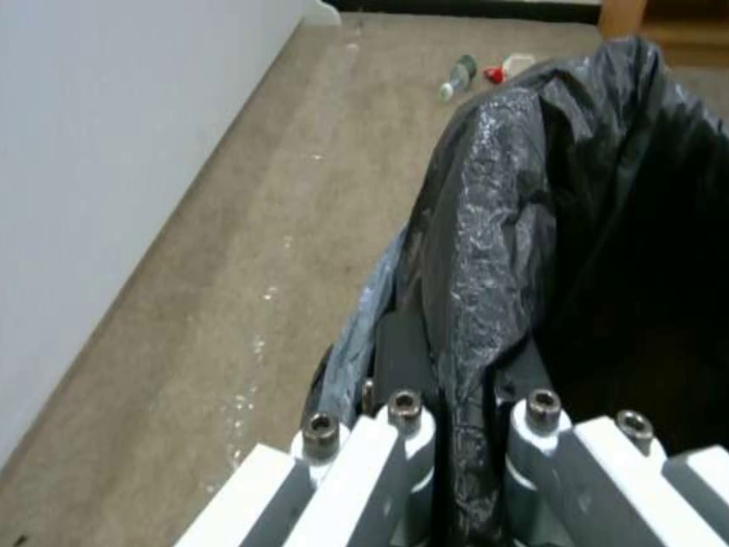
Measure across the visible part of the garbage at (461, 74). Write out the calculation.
Real size: about 15.2 cm
Opposite edges: (444, 101), (473, 57)
Apparent size = sqrt((473 - 444)^2 + (101 - 57)^2) = 53 px
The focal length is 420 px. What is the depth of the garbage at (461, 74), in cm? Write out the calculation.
Depth = focal length * real size / apparent size = 420 * 15.2 / 53 = 120.5 cm
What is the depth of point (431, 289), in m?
0.117
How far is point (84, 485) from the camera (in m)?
0.513
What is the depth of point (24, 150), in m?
0.518
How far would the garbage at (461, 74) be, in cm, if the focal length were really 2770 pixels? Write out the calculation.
Depth = focal length * real size / apparent size = 2770 * 15.2 / 53 = 794.4 cm
